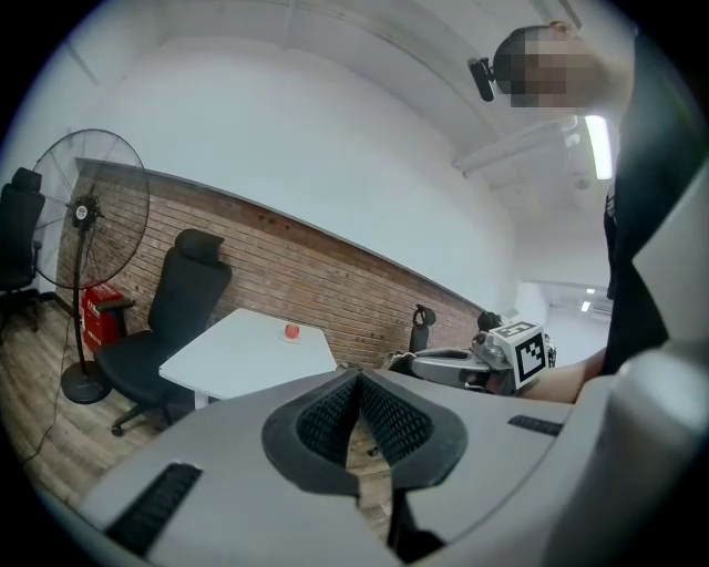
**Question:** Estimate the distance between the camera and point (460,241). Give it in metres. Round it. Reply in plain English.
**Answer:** In this image, the depth of point (460,241) is roughly 1.6 metres.

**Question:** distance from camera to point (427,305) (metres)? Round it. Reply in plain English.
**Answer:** The photo places point (427,305) at a depth of 1.6 metres.

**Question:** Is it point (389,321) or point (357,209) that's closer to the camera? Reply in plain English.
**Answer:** For point (389,321) versus point (357,209), closer to the camera is point (357,209).

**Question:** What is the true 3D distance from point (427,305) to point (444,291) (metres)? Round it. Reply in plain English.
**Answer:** The distance from point (427,305) to point (444,291) is 0.3 metres.

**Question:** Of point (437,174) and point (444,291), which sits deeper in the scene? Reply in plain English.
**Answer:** Of point (437,174) and point (444,291), the one sitting further away is point (444,291).

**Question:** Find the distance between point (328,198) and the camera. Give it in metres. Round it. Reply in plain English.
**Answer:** The camera sees point (328,198) at a depth of 1.0 metres.

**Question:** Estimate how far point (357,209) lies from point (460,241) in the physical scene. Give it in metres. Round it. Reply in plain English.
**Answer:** The distance separating point (460,241) and point (357,209) is roughly 1.2 metres.

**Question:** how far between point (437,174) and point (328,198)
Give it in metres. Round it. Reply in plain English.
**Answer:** Going straight from point (437,174) to point (328,198) covers 1.2 metres.

